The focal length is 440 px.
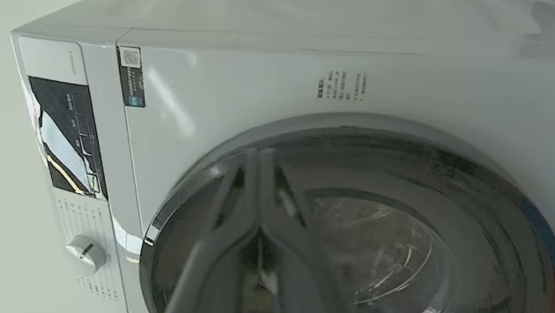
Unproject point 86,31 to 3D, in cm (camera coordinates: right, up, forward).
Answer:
(-20.1, 13.1, 44.2)

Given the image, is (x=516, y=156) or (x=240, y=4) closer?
(x=516, y=156)

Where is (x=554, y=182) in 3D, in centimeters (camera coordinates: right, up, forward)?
(28.7, -2.7, 46.7)

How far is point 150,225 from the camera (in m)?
0.488

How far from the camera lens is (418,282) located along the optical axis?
1.948 feet

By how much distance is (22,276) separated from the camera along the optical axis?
150.5cm

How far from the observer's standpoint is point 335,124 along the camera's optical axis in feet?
1.361

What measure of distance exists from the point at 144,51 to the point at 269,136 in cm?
14.8

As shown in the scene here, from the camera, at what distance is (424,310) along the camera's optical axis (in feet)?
1.985

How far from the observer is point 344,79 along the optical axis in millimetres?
421

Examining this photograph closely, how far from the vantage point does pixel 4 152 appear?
1238 mm

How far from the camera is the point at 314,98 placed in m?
0.433

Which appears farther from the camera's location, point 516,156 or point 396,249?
point 396,249

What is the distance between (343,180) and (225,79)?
15.3 cm

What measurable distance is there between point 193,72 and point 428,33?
0.836 feet

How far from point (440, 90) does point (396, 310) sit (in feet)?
1.124

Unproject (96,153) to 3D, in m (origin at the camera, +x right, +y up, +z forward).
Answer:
(-0.209, 0.003, 0.492)

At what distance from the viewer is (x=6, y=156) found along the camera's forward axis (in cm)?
124.5

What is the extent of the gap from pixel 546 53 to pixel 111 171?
473mm

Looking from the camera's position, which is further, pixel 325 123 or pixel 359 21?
pixel 359 21

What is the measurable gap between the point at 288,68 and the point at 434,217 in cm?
21.6
